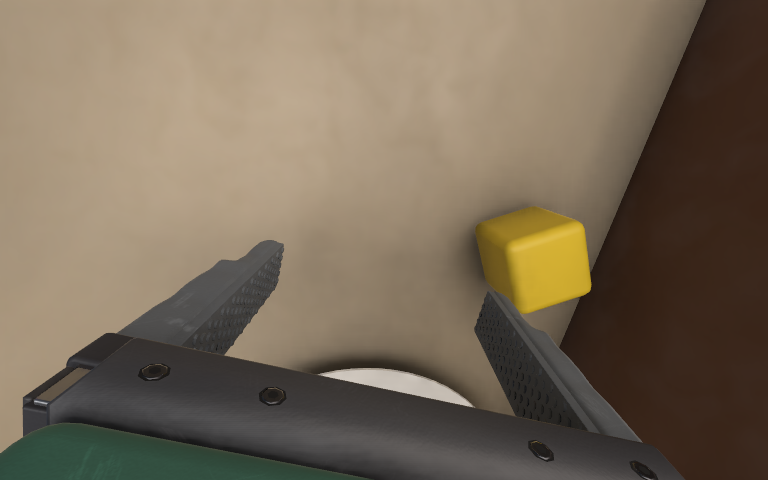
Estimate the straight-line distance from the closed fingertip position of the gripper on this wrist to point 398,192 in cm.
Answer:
7.6

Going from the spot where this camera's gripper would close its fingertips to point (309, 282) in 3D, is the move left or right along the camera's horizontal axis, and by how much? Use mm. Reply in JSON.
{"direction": "left", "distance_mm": 50}

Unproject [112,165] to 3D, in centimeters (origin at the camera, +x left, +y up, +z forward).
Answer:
(16.0, 4.4, 21.0)

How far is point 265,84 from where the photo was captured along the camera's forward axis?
20.8cm

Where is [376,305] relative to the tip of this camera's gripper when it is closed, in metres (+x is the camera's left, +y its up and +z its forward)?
(0.004, -0.022, 0.071)

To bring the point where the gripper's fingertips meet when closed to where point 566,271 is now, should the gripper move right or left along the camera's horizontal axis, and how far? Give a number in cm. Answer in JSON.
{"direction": "right", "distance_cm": 10.5}

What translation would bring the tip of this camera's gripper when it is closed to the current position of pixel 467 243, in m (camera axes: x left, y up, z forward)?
(-0.060, 0.023, 0.066)

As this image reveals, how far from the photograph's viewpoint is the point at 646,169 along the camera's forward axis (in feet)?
0.78

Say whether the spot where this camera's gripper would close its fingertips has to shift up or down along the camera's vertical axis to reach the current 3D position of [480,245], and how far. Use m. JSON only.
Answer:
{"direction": "up", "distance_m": 0.021}

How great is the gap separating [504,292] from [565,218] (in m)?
0.06

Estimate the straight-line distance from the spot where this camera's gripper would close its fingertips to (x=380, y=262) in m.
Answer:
0.06

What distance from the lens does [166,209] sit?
0.22m

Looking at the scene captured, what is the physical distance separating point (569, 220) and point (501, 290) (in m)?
0.06

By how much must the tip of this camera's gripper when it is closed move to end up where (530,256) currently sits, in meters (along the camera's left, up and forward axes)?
(-0.082, 0.016, 0.013)

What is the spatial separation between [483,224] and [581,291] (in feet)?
0.23

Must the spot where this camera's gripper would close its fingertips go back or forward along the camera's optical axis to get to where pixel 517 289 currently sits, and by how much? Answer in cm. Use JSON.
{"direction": "forward", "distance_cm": 2.0}

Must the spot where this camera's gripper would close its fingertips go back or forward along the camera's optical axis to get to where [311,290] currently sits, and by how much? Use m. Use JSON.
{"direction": "forward", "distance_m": 0.062}

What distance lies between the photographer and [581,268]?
0.667ft

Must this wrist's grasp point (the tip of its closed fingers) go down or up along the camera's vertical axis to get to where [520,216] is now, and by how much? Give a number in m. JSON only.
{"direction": "up", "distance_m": 0.040}

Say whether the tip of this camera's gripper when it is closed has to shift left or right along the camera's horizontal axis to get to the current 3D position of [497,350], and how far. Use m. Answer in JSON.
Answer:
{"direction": "right", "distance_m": 0.051}
